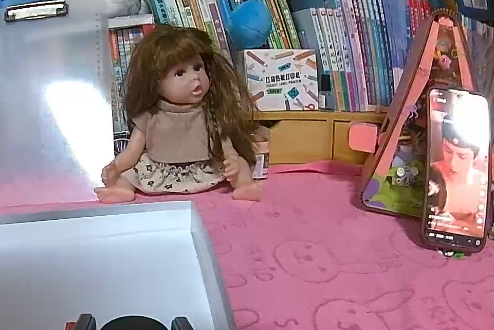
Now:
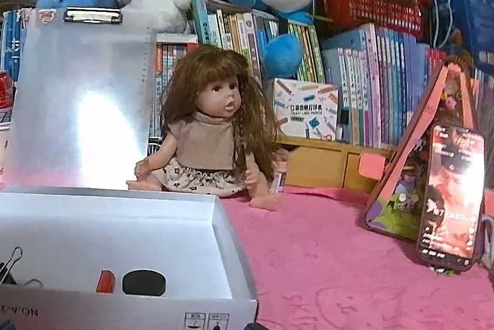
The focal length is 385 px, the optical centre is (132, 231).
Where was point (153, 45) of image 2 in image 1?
[106, 32]
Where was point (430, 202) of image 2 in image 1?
[432, 184]
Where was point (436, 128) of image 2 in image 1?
[432, 93]
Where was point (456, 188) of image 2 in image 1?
[460, 164]
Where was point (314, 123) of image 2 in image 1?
[294, 93]
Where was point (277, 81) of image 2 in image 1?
[247, 52]
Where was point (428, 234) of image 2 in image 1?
[434, 216]
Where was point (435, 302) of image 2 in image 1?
[448, 300]
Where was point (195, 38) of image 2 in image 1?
[151, 18]
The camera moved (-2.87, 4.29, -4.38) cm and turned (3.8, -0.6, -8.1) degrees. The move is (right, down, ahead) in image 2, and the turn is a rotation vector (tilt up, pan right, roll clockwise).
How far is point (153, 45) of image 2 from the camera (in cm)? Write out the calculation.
In image 1: (106, 32)
Lens distortion: too large to triangulate
Estimated depth ≈ 57.8 cm
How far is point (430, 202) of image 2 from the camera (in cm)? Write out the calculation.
In image 1: (432, 184)
Lens distortion: too large to triangulate
Estimated depth ≈ 33.7 cm
